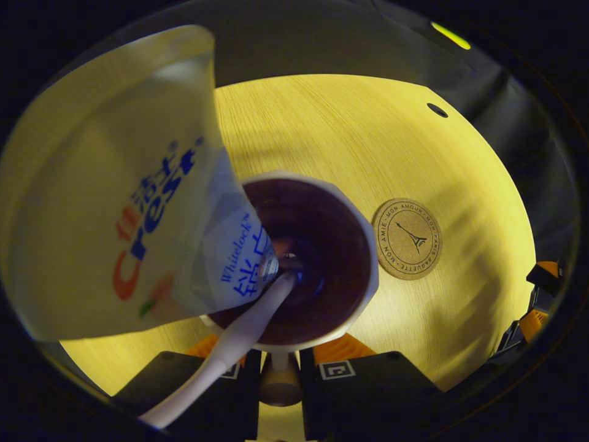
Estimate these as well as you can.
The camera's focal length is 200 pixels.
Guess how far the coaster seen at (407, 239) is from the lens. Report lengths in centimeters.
Looks like 18.1cm.

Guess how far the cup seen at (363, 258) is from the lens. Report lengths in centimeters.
Looks like 8.5cm.

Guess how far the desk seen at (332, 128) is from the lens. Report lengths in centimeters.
Looks like 22.2cm.

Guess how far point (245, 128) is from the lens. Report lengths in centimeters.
Looks like 21.4cm.

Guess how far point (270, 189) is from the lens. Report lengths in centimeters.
Looks like 9.1cm.

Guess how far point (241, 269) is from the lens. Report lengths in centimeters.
Looks like 6.3cm.

